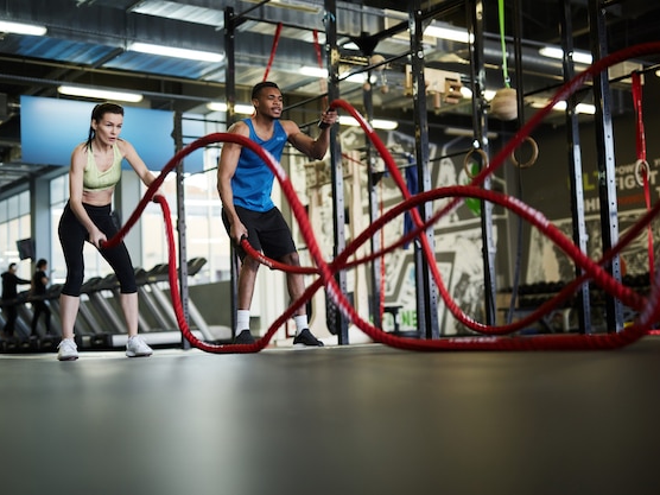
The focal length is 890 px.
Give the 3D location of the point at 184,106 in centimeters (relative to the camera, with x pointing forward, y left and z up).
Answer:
(1691, 277, 269)

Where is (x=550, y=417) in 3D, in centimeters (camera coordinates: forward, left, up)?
(136, -34, -26)

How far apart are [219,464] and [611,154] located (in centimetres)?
376

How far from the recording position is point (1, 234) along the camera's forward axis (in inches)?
969

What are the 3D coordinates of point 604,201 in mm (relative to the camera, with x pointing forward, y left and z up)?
(4455, -1375, 232)

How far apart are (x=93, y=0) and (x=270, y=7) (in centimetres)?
186

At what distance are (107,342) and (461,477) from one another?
35.8ft

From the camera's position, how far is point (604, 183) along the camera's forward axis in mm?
4474

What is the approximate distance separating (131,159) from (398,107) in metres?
12.4

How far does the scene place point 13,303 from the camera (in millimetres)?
14846

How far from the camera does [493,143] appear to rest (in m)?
18.0

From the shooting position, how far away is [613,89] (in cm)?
1476

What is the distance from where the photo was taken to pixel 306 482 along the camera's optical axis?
3.36 feet

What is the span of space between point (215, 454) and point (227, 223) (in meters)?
4.17

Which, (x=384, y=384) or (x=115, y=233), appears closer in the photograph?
(x=384, y=384)

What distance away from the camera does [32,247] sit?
1361 cm

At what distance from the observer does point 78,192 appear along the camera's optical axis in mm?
4951

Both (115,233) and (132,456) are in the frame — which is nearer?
(132,456)

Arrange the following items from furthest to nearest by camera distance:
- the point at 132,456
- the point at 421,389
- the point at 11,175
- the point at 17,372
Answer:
1. the point at 11,175
2. the point at 17,372
3. the point at 421,389
4. the point at 132,456

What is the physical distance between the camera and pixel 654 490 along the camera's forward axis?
0.90 meters

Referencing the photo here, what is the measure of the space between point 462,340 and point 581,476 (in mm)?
2404

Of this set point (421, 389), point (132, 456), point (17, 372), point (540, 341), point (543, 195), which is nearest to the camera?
point (132, 456)

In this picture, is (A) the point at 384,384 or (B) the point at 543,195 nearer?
(A) the point at 384,384
